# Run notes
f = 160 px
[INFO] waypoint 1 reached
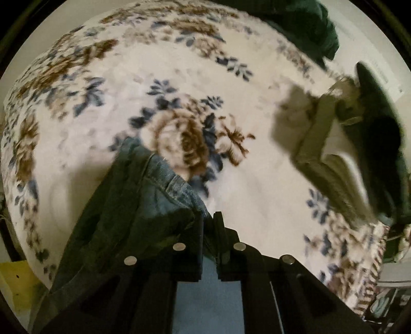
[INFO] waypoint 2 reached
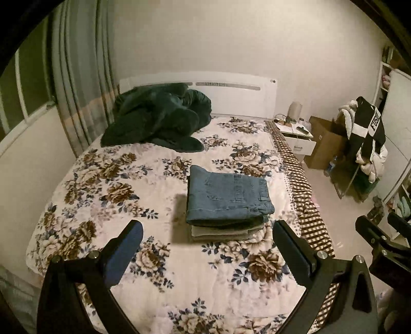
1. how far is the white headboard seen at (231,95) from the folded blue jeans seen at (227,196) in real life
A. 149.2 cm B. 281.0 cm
A
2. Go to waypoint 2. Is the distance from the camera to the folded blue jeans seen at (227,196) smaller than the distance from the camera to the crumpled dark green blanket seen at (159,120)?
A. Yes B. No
A
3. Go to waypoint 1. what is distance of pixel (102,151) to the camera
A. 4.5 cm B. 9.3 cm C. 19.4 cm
C
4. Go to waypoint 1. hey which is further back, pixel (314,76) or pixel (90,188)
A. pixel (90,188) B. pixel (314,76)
B
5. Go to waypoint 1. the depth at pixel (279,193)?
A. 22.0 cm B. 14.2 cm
A
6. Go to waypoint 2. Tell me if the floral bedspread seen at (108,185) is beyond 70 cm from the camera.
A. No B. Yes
B
